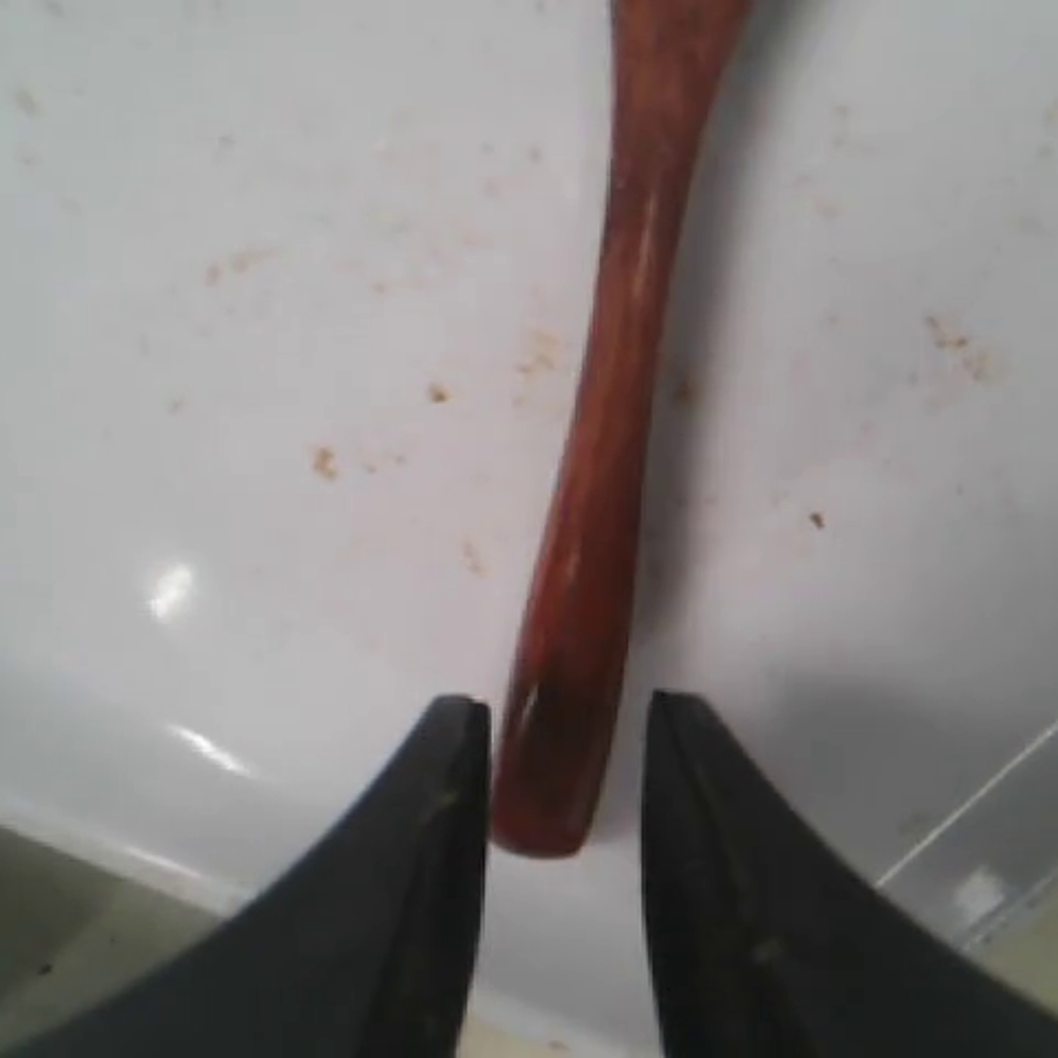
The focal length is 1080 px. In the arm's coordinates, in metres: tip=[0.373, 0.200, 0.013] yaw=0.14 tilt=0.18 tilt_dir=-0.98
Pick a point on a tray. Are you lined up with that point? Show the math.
Tray: pixel (210, 267)
Going straight down, the gripper lands at: (565, 689)
Error right in the image ~ -0.038 m
Error up in the image ~ 0.048 m
Image right, in the arm's axes = (cos(yaw), sin(yaw)) = (cos(0.14), sin(0.14)) = (0.990, 0.140)
Image up, in the arm's axes = (-sin(yaw), cos(yaw)) = (-0.140, 0.990)
Move = error right * image right + error up * image up = -0.038 * (0.990, 0.140) + 0.048 * (-0.140, 0.990) = (-0.044, 0.042) m
Target = tip + move = (0.373, 0.200) + (-0.044, 0.042) = (0.329, 0.242) m
Length of the move = sqrt((-0.044)**2 + 0.042**2) = 0.061 m
Lined up (within 0.02 m)? 0.061 >= 0.02, so no
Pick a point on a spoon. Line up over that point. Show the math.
Spoon: pixel (627, 329)
Going straight down, the gripper lands at: (565, 689)
Error right in the image ~ 0.007 m
Error up in the image ~ 0.042 m
Image right, in the arm's axes = (cos(yaw), sin(yaw)) = (cos(0.14), sin(0.14)) = (0.990, 0.140)
Image up, in the arm's axes = (-sin(yaw), cos(yaw)) = (-0.140, 0.990)
Move = error right * image right + error up * image up = 0.007 * (0.990, 0.140) + 0.042 * (-0.140, 0.990) = (0.001, 0.043) m
Target = tip + move = (0.373, 0.200) + (0.001, 0.043) = (0.374, 0.243) m
Length of the move = sqrt(0.001**2 + 0.043**2) = 0.043 m
Lined up before the move (within 0.02 m)? 0.043 >= 0.02, so no
